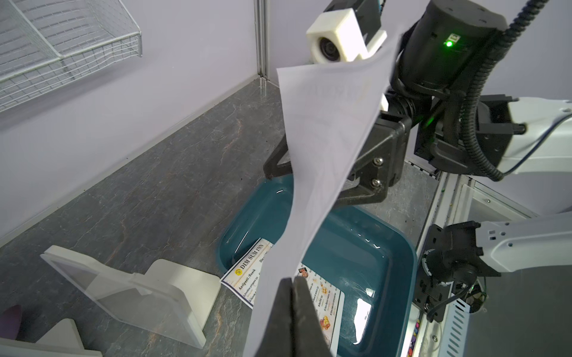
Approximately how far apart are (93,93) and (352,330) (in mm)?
721

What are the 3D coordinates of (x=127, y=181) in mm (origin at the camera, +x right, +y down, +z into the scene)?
(-413, 12, 515)

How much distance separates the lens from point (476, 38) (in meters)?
0.132

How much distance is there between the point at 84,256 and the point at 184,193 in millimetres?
286

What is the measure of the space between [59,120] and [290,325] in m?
0.621

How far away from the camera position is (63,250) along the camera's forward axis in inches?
9.09

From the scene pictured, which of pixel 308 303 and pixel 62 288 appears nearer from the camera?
pixel 308 303

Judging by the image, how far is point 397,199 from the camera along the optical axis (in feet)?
1.809

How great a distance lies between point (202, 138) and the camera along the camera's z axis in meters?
0.612

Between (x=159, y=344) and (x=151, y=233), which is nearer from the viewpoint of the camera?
(x=159, y=344)

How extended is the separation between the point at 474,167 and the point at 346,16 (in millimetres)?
174

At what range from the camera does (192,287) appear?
1.310ft

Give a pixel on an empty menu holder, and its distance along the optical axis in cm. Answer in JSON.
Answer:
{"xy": [123, 294], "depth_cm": 25.0}

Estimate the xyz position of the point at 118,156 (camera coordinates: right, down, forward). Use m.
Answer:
(-0.461, -0.050, 0.542)

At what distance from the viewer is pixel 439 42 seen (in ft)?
0.462

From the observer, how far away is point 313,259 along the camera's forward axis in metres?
0.447

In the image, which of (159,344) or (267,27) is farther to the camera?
(267,27)

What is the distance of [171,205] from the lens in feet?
1.605
